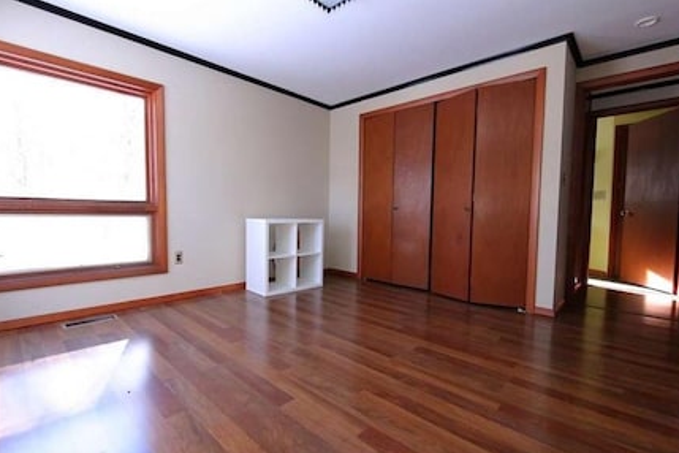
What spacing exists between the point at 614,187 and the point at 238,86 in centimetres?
502

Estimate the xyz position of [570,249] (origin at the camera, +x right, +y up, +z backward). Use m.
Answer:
(2.30, -0.24, -3.48)

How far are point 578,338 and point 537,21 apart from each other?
7.48 feet

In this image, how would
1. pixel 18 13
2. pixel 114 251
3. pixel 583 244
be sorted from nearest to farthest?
pixel 18 13 → pixel 114 251 → pixel 583 244

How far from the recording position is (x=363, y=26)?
2596 mm

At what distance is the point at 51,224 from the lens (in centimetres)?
240

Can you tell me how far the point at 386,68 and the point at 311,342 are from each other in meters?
2.71

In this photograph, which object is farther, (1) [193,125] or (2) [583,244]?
(2) [583,244]

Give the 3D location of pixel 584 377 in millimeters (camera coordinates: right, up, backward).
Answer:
(1273, -797, -1795)

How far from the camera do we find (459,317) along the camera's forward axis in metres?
2.77

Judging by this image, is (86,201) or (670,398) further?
(86,201)

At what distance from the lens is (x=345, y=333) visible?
2328 mm

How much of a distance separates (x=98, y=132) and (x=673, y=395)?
401cm

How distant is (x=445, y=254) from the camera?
3.45 m

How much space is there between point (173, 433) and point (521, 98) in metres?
3.34

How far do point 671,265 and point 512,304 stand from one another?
94.4 inches

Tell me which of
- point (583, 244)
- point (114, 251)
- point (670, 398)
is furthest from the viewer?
point (583, 244)

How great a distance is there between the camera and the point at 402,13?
2.45m

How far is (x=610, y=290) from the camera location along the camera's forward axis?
3.95m

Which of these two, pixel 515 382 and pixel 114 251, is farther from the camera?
pixel 114 251

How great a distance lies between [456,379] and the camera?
1721 mm

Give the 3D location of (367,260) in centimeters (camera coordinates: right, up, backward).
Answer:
(34, -44, -419)

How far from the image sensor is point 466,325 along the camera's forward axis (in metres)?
2.57
